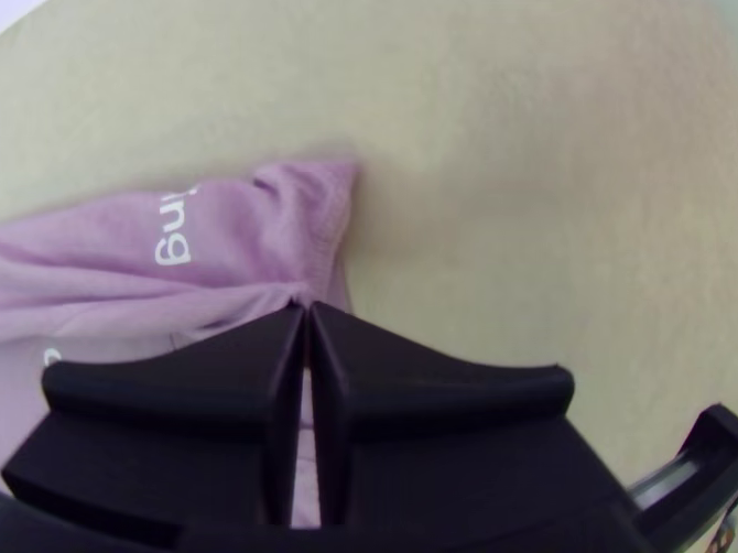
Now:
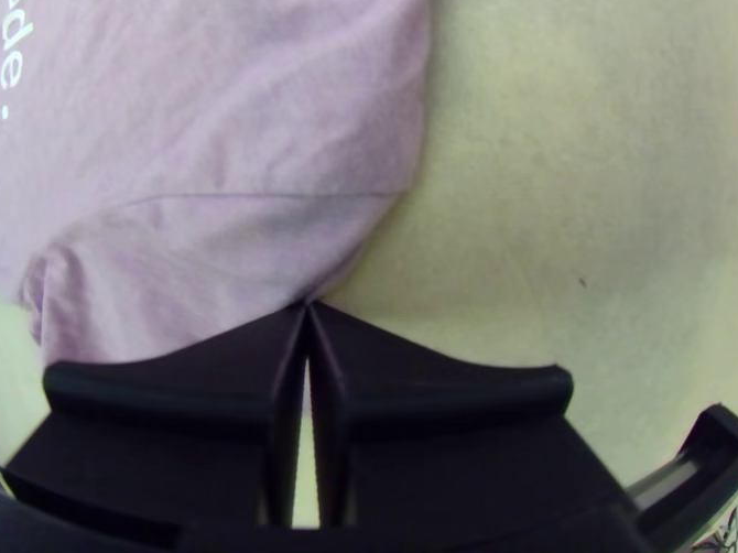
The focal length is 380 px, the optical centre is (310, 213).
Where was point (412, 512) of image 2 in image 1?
on the gripper
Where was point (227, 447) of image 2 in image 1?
on the gripper
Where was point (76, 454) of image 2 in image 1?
on the gripper
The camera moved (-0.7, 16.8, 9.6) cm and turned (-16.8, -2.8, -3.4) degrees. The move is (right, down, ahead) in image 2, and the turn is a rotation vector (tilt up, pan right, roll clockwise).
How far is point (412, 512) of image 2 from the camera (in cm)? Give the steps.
Match in image 1: it moves with the camera, so can't triangulate
Depth by eye ~ 3.0 cm
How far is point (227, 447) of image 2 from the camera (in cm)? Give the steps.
Match in image 1: it moves with the camera, so can't triangulate
Depth by eye ~ 4.0 cm
